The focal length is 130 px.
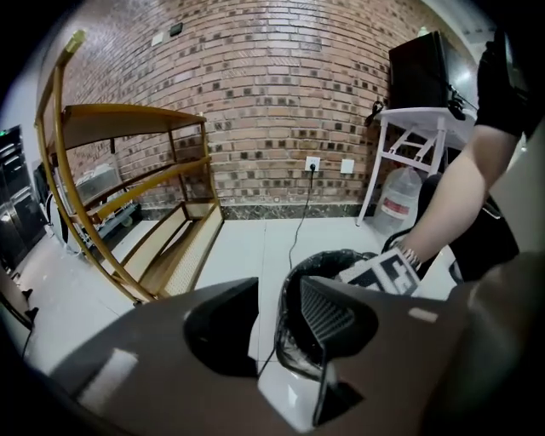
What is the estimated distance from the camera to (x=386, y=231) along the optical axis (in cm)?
72.7

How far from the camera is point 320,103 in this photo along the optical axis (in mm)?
558

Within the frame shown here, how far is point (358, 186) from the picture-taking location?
2.718 feet

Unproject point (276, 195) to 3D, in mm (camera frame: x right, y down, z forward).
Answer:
(6, -136, 853)

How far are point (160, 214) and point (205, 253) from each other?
717 millimetres

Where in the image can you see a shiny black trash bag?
(290,295)

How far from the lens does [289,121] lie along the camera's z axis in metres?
0.617

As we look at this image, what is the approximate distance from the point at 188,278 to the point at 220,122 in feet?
2.613

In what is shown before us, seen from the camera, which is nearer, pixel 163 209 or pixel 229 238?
pixel 229 238

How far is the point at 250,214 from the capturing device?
0.904m

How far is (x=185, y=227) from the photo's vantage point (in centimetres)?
78.9

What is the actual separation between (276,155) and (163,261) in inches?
33.50

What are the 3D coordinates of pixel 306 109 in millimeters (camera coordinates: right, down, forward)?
(168, -585, 580)

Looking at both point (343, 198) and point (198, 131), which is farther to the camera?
point (343, 198)

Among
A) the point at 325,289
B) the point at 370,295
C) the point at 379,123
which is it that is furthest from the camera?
the point at 379,123

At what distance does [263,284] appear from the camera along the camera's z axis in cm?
50.5

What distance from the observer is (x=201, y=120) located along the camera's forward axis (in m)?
0.515

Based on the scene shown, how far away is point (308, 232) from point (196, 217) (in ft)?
2.607
